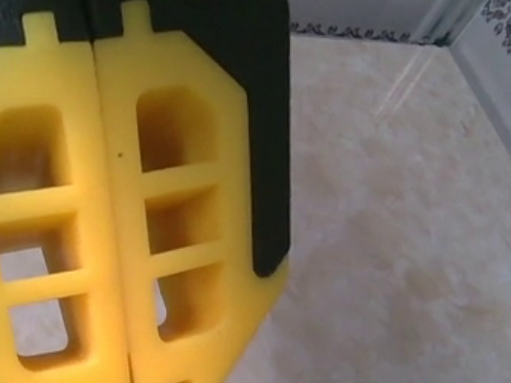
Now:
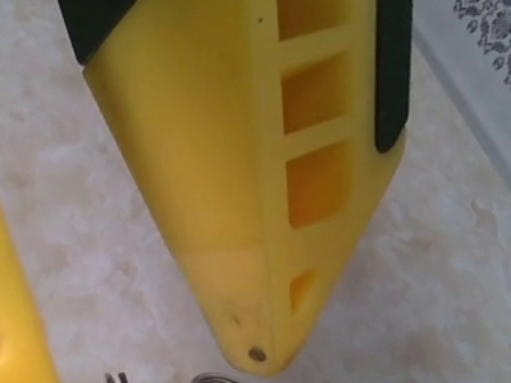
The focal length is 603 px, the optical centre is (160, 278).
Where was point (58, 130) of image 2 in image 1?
hidden
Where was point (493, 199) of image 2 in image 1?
out of view
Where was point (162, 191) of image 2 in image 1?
moved
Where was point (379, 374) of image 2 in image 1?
out of view
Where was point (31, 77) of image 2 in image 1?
hidden
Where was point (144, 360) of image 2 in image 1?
out of view
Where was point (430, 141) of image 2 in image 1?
[493, 207]
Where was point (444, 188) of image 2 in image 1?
[504, 256]
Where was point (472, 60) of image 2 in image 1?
out of view
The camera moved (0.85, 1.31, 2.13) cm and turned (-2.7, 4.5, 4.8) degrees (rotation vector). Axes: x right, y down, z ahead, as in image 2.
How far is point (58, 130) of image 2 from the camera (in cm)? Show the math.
Same point in image 1: hidden, so can't triangulate
Depth by eye ≈ 52.6 cm
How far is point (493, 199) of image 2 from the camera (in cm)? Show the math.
Same point in image 1: out of view, so can't triangulate
Depth by eye ≈ 62.8 cm
